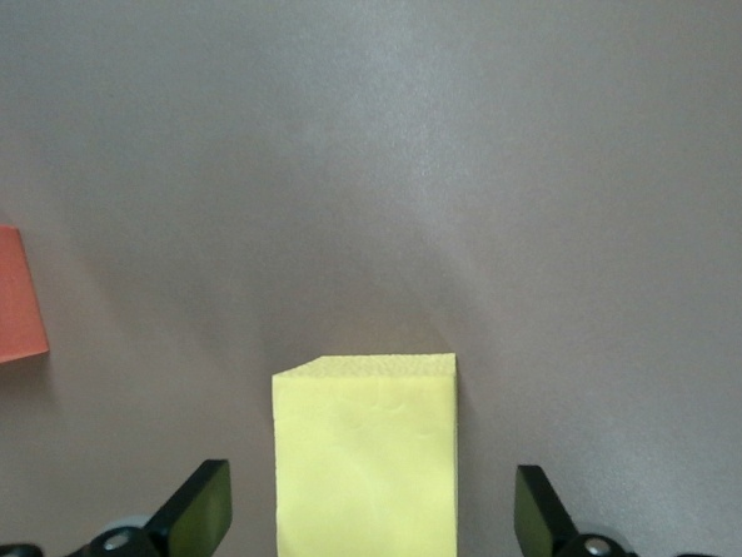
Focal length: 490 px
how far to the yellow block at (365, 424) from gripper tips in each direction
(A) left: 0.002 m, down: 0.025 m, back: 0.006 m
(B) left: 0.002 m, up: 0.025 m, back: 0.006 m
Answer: B
